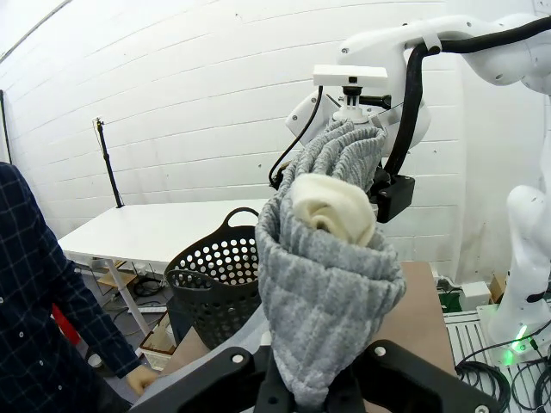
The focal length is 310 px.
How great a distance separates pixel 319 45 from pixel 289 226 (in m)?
1.71

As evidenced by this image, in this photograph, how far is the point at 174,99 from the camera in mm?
1818

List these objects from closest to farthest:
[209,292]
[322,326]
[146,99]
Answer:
[322,326] < [209,292] < [146,99]

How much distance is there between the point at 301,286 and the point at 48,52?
9.597ft

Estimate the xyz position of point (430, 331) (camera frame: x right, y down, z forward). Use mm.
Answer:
(331, 259, 569)

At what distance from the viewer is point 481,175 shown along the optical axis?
1.45m

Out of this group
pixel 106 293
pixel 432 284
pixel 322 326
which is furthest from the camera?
pixel 106 293

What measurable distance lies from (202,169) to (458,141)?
1.54 m

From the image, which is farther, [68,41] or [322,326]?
[68,41]

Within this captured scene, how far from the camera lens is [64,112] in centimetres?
204.7

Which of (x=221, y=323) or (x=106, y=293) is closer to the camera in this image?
(x=221, y=323)

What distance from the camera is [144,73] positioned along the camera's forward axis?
5.867 ft

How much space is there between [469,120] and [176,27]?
1.78 meters

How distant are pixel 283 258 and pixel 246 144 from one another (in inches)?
70.17

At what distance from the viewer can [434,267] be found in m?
1.76

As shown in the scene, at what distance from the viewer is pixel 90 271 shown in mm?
2782

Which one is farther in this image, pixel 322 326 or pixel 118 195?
pixel 118 195

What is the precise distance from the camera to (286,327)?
83mm

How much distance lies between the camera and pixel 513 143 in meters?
1.32

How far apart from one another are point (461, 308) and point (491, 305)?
2.592ft

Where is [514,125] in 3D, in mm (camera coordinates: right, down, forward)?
(1301, -460, 1289)

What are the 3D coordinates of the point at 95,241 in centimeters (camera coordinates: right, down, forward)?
(-84.5, 14.9, 130.0)

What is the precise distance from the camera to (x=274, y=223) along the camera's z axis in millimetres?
93
